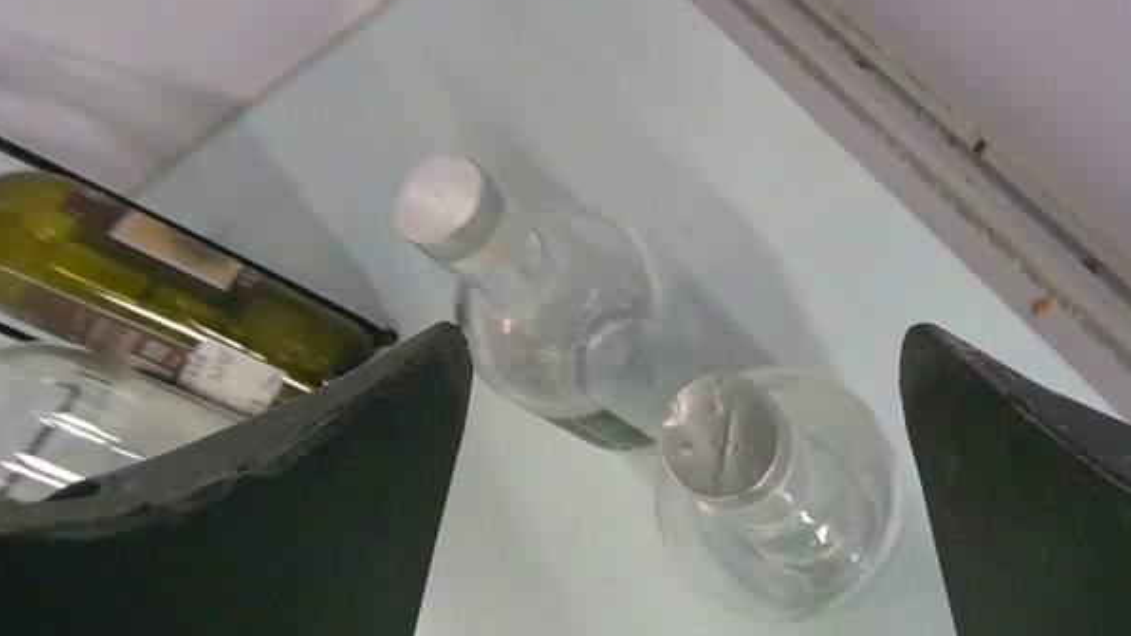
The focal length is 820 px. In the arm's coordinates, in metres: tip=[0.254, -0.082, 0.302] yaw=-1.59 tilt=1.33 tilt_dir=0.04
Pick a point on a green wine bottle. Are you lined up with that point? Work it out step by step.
Green wine bottle: pixel (59, 257)
Where the gripper would land if lowered straight down: (752, 424)
Offset right in the picture ≈ -0.357 m
Offset up in the picture ≈ 0.120 m
Picture right, in the arm's axes = (cos(yaw), sin(yaw)) = (cos(-1.59), sin(-1.59)) = (-0.019, -1.000)
Picture up, in the arm's axes = (-sin(yaw), cos(yaw)) = (1.000, -0.019)
Move = offset right * picture right + offset up * picture up = -0.357 * (-0.019, -1.000) + 0.120 * (1.000, -0.019) = (0.127, 0.355) m
Target = tip + move = (0.254, -0.082) + (0.127, 0.355) = (0.381, 0.273) m
Length of the move = sqrt(0.127^2 + 0.355^2) = 0.377 m
Lined up (within 0.02 m)? 0.377 >= 0.02, so no
